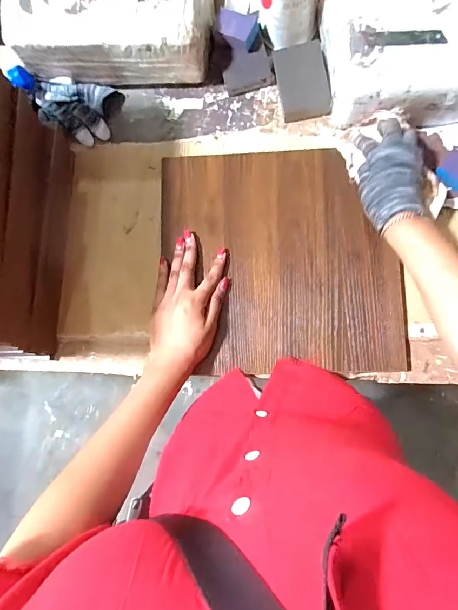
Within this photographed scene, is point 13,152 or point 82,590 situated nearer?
point 82,590

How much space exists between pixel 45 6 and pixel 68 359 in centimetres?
48.3

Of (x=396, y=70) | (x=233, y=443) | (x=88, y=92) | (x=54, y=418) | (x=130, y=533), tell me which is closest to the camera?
(x=130, y=533)

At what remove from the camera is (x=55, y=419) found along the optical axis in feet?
5.178

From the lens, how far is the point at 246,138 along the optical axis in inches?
22.50

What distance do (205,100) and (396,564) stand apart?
618 mm

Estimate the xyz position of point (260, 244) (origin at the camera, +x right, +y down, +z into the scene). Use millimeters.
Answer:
(47, -86, 530)

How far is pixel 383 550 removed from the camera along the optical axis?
17.9cm

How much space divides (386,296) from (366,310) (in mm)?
33

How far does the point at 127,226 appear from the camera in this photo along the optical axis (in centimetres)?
57.5

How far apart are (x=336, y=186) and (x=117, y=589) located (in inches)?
19.70

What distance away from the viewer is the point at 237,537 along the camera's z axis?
0.739 feet

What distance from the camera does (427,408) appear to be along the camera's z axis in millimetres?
1084

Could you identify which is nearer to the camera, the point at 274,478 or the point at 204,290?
the point at 274,478

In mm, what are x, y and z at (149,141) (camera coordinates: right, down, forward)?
(-123, -259, 602)

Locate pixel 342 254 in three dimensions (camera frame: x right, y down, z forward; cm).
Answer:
(15.9, -7.1, 51.0)

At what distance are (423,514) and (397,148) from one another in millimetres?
418

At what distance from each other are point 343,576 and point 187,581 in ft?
0.269

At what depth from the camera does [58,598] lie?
0.210 meters

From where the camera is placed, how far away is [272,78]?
562mm

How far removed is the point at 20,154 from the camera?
48.9 cm

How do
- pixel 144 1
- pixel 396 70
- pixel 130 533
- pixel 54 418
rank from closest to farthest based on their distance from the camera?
pixel 130 533 < pixel 396 70 < pixel 144 1 < pixel 54 418

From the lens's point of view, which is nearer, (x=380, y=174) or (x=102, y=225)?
(x=380, y=174)
